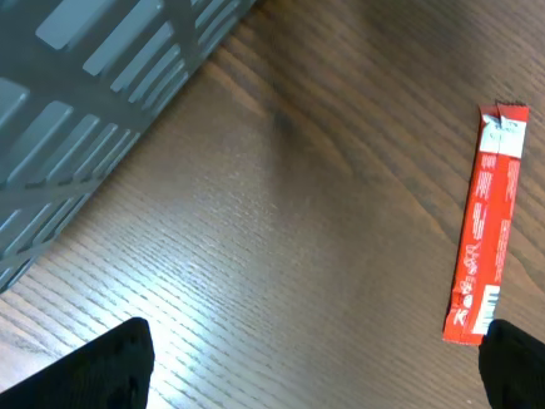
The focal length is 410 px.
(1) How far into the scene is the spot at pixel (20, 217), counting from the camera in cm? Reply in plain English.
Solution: The camera is 15.9 cm from the spot at pixel (20, 217).
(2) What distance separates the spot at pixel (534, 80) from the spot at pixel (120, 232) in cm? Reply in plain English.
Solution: Around 28.2 cm.
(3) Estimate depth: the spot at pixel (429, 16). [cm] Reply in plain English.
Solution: Approximately 25.1 cm.
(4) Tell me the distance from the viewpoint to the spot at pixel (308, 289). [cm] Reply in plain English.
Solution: I'd estimate 25.2 cm.
